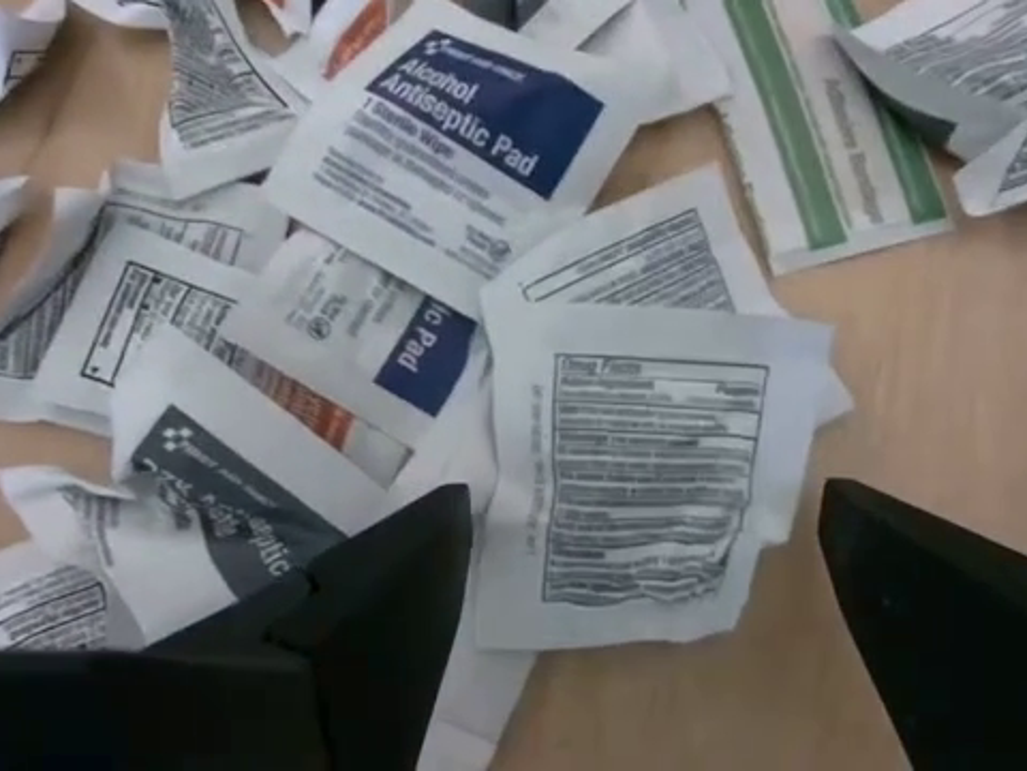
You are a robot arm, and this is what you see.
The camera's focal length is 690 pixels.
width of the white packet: 51mm.
